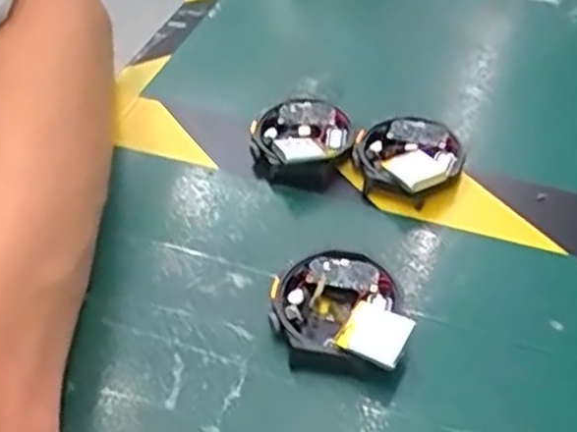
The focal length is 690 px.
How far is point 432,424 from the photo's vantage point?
9.34 inches

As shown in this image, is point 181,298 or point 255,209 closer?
point 181,298

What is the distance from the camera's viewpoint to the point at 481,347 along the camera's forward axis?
10.10 inches

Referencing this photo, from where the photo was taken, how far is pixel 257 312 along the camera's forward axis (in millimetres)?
268

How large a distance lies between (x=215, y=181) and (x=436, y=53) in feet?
1.25

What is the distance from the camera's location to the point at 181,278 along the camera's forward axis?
282 mm

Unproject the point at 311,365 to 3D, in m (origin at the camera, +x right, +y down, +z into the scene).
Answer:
(0.008, 0.054, 0.249)

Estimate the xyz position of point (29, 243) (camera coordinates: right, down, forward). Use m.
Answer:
(-0.090, 0.009, 0.238)

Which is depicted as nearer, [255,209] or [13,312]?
[13,312]

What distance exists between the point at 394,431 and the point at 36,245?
0.458 feet

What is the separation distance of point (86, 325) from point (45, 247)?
0.04 m

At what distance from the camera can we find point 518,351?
0.836ft

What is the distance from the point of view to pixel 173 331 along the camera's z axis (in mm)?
262

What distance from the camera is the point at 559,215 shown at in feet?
1.09

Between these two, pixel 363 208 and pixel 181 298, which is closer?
pixel 181 298

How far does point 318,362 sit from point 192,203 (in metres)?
0.10

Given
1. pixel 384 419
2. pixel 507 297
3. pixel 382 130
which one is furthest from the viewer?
pixel 382 130

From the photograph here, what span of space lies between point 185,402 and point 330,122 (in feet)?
0.52

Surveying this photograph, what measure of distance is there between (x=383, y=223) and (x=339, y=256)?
3.9 cm

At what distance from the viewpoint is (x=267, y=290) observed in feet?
0.90

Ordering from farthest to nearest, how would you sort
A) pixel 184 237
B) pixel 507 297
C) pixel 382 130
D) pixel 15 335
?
pixel 382 130, pixel 184 237, pixel 507 297, pixel 15 335

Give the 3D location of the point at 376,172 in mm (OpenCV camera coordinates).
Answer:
(40, -20, 309)

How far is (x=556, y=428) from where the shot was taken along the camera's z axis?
23.5 centimetres
